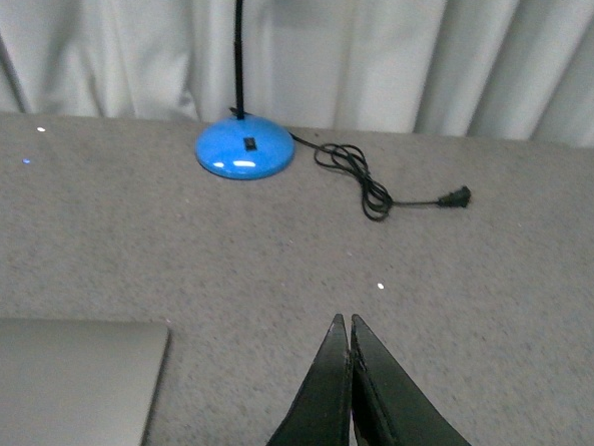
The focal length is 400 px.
Q1. Which one is more distant from the lens: the point at (17, 85) or the point at (266, 214)?
A1. I think the point at (17, 85).

Q2. In this image, which is closer: the point at (255, 159) or the point at (452, 246)?
A2. The nearer one is the point at (452, 246).

Q3. Camera distance of the point at (530, 199)? Roughly is fine.
A3. Estimated at 21 inches.

Q4. Quick sanity check: the point at (399, 92) more than 40 inches out from the camera?
A4. No

Q5. How far away from the viewer does the point at (586, 412) sit? Roughly is fine.
A5. The camera is 13 inches from the point at (586, 412).

Q6. how far is it the point at (586, 412) to the point at (530, 199)
Roughly is fine.
A6. Roughly 11 inches.

